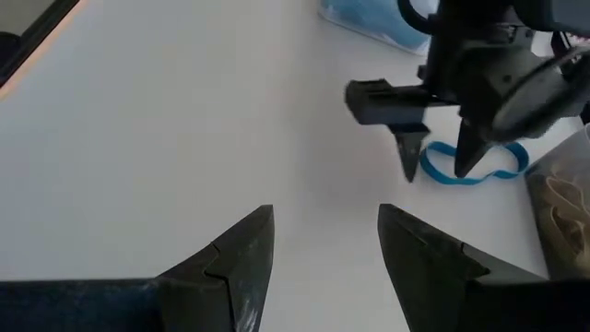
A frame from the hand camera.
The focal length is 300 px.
Pixel column 227, row 242 lies at roughly 75 mm from the camera.
The range from the camera to pixel column 241, row 77 is 356 mm.
Looking at pixel column 279, row 71 and pixel column 356, row 287, the camera sits closer to pixel column 356, row 287.
Between pixel column 305, row 63 and pixel column 12, row 229, the object deeper in the scene is pixel column 305, row 63.
The camera is separated from pixel column 370, row 151 by 343 mm.
